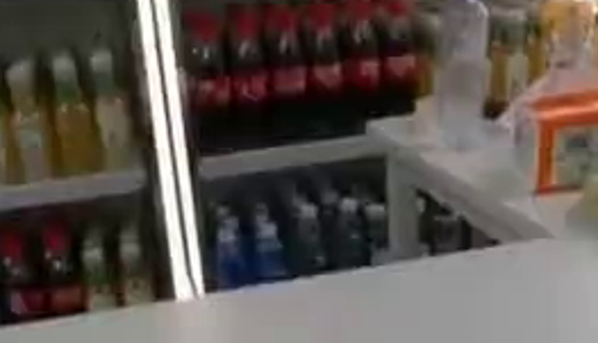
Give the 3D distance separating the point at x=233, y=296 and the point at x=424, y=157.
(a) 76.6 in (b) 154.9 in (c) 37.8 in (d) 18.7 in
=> (d)
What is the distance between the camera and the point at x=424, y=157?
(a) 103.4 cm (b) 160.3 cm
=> (a)
